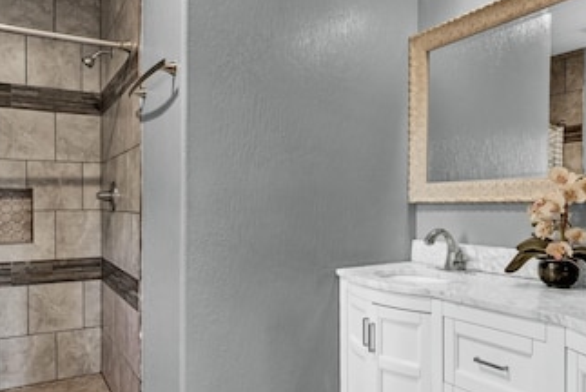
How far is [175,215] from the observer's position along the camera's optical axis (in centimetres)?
176

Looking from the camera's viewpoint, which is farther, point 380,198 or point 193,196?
point 380,198

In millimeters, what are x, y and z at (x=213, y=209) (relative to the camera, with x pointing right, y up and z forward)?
(-283, -50, 1730)

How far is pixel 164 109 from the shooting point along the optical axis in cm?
189

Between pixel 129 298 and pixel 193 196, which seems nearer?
pixel 193 196

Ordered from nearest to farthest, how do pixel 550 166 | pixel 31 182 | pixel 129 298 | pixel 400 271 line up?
pixel 550 166 → pixel 400 271 → pixel 129 298 → pixel 31 182

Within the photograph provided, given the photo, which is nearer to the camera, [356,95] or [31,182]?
[356,95]

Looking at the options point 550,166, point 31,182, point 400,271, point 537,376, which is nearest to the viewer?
point 537,376

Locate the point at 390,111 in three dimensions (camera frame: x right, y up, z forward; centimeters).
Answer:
(45, 38, 217)

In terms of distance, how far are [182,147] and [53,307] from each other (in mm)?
1931

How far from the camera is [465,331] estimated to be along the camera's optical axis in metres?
1.39

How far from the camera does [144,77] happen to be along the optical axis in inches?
75.1

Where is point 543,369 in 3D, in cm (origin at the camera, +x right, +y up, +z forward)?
(64, -44, 117)

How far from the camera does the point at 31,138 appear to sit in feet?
9.85

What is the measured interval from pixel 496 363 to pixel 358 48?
1.39 m

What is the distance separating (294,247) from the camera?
1895 mm

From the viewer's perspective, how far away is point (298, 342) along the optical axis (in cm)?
190

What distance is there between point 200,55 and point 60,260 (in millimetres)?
1961

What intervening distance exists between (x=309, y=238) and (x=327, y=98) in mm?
583

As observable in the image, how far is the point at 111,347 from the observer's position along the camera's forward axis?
2824 millimetres

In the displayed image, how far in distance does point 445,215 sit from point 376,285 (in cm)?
61

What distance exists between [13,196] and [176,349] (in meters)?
1.86

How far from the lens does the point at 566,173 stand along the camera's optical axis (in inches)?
60.6
